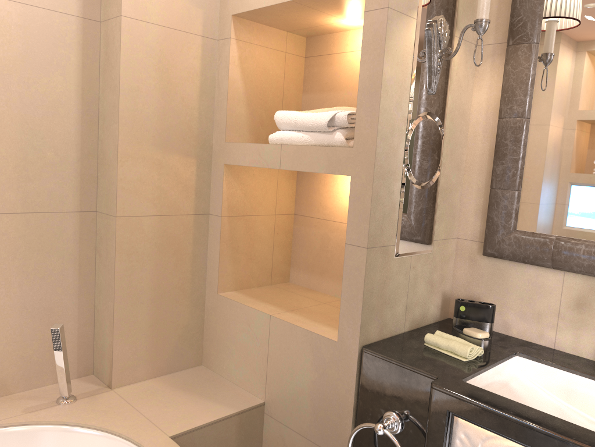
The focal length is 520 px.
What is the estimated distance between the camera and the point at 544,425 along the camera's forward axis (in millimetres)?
1072

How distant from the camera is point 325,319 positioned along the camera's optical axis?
172cm

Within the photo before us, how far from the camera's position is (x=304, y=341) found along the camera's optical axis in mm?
1618

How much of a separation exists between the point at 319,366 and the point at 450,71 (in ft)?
3.25

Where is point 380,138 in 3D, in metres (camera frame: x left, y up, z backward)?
(-0.22, 0.23, -1.40)

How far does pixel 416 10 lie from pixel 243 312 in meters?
1.12

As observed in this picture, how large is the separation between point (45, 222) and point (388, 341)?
3.82 ft

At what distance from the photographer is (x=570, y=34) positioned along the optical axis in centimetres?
147

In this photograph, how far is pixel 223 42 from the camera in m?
1.86

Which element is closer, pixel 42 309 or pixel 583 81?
pixel 583 81

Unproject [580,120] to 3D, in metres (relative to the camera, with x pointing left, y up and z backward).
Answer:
(-0.80, 0.29, -1.47)

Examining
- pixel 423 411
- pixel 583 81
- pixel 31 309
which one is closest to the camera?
pixel 423 411

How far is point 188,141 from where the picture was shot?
1.86 meters

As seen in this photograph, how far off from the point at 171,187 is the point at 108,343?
583mm

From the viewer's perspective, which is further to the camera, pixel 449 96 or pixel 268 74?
pixel 268 74

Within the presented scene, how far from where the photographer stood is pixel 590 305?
1.48 meters

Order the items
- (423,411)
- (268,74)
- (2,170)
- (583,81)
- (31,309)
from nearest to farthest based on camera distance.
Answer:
1. (423,411)
2. (583,81)
3. (2,170)
4. (31,309)
5. (268,74)

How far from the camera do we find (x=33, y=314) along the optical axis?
171 centimetres

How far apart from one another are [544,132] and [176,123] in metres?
1.20

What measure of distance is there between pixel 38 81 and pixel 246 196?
79 cm

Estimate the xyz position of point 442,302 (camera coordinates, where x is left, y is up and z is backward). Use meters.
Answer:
(-0.50, -0.27, -1.76)

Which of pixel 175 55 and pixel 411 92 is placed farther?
pixel 175 55

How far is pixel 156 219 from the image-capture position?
5.94ft
